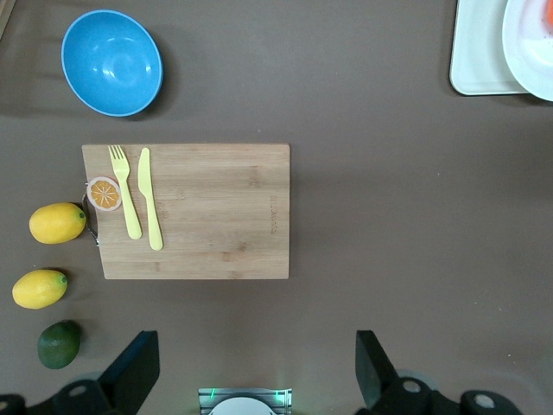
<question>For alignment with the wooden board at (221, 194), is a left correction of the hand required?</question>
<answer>Yes</answer>
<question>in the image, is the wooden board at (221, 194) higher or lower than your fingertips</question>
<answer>Higher</answer>
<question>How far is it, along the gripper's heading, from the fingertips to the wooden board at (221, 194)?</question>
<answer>39.4 cm</answer>
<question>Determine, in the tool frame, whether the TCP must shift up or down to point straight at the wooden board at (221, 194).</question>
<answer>Up</answer>
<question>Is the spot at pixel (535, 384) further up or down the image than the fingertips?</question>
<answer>Down</answer>
